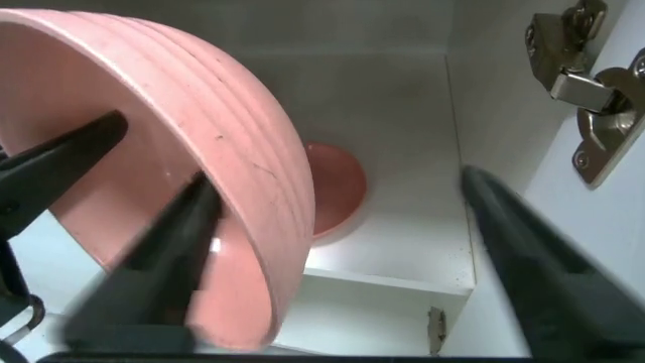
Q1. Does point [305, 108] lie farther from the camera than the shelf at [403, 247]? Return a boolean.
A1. true

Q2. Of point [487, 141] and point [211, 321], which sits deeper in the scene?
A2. point [487, 141]

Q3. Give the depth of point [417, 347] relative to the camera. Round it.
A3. 56 cm

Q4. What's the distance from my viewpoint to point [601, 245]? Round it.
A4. 15 cm

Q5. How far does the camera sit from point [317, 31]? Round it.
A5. 68 cm

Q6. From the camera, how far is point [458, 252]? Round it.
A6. 37 cm

